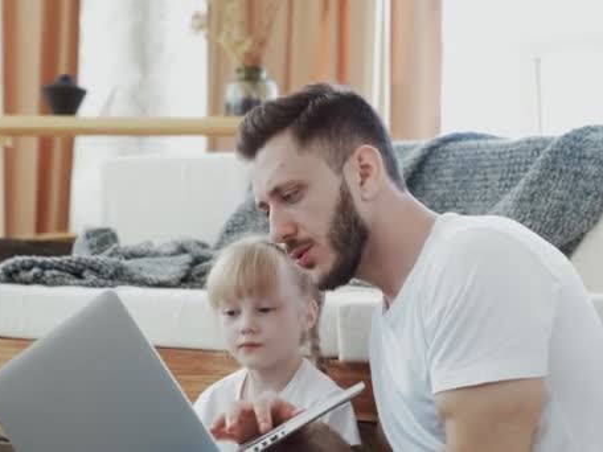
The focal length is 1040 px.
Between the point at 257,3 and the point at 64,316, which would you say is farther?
the point at 257,3

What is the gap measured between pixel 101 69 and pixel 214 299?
178 centimetres

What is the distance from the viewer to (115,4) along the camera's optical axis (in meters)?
3.03

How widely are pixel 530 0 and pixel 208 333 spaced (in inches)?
57.8

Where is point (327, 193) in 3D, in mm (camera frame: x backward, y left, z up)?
(-1090, -27, 34)

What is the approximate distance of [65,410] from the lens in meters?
1.10

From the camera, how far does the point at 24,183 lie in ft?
10.2

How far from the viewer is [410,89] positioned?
107 inches

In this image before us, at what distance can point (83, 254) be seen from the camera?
2.21 m

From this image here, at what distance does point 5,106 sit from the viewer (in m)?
3.16

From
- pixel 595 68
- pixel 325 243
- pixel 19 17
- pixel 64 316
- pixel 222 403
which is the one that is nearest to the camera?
pixel 325 243

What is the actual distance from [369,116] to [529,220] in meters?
0.74

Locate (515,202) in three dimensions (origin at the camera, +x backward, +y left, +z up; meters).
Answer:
(-1.83, -0.38, 0.04)

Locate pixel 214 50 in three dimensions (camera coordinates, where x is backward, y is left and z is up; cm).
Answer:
(-299, 25, 50)

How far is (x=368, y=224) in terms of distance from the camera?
1094 millimetres

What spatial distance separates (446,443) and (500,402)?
9 centimetres

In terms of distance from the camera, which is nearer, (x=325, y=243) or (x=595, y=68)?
(x=325, y=243)

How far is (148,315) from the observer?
1703mm

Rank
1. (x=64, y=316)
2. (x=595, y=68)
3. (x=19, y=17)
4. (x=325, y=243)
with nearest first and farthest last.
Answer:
1. (x=325, y=243)
2. (x=64, y=316)
3. (x=595, y=68)
4. (x=19, y=17)

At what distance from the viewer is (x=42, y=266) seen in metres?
1.94

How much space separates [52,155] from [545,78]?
1.47 metres

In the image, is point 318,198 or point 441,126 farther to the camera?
point 441,126

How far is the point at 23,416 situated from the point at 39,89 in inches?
85.0
